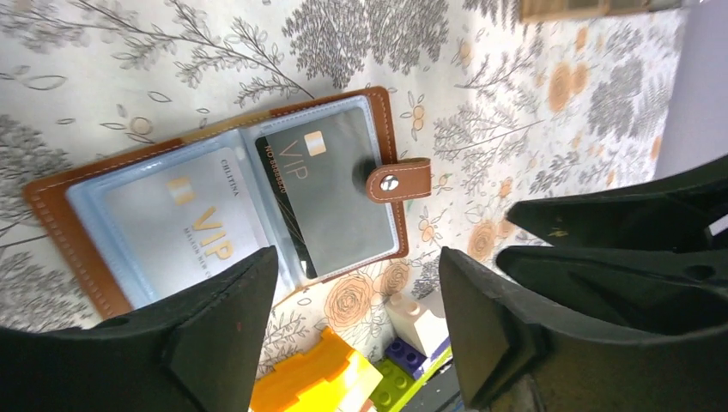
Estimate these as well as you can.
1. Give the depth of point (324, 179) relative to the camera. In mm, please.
185 millimetres.
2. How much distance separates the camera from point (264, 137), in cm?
16.9 centimetres.
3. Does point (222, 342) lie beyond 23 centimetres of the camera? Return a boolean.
False
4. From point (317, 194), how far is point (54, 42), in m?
0.116 metres.
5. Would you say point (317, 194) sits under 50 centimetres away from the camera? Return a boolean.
True
